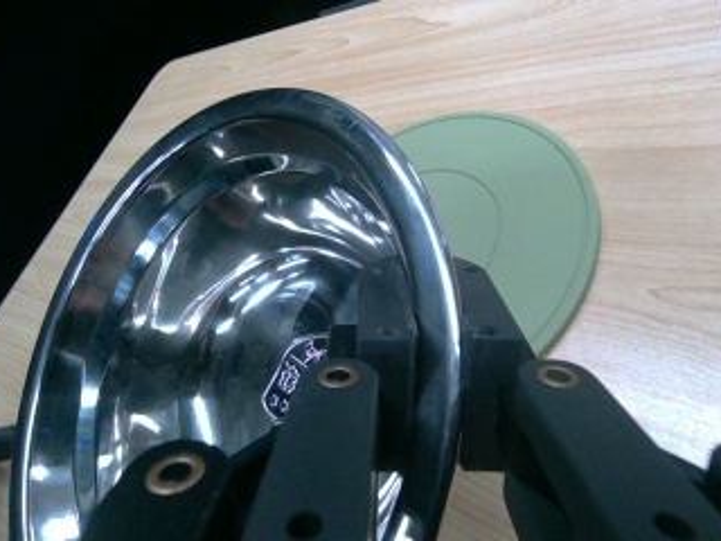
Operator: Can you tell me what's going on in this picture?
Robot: A black gripper is holding a shiny metal bowl by its rim above a light wooden table, with a flat round green mat lying behind it.
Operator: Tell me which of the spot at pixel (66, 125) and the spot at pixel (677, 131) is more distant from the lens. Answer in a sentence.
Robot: Comparing the spot at pixel (66, 125) with the spot at pixel (677, 131), the object at greater depth is the spot at pixel (66, 125).
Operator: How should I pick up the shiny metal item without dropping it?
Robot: Grip it firmly by the rim.
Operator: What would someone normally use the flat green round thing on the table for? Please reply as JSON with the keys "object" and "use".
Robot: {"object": "green round mat", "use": "protecting a table surface under dishes or other items"}
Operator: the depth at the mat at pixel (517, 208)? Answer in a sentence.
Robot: Looking through the camera, the mat at pixel (517, 208) is about 8.2 in away.
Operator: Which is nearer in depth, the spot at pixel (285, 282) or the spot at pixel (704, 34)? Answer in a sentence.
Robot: Between the spot at pixel (285, 282) and the spot at pixel (704, 34), the lens is nearest to the spot at pixel (285, 282).
